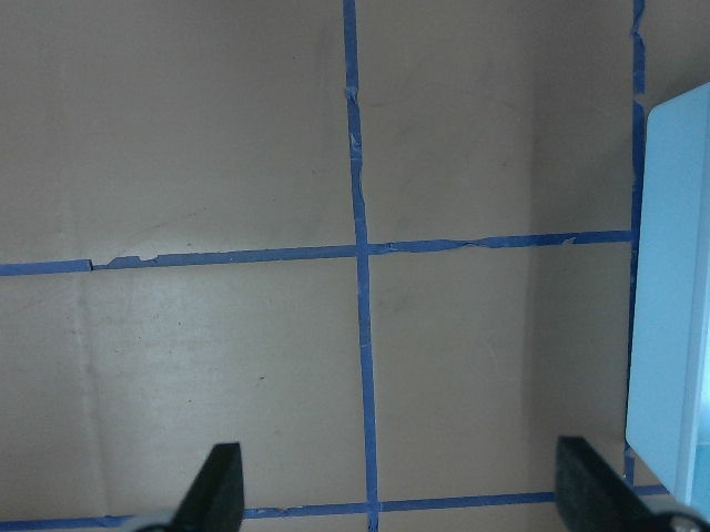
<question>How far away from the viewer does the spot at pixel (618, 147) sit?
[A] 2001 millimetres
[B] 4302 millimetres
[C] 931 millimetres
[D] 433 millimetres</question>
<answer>D</answer>
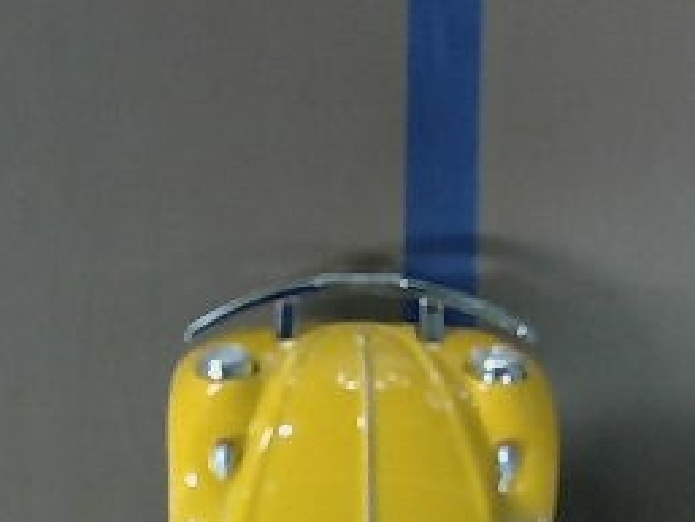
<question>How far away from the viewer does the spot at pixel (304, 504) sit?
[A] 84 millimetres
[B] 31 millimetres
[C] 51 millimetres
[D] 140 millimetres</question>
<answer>D</answer>
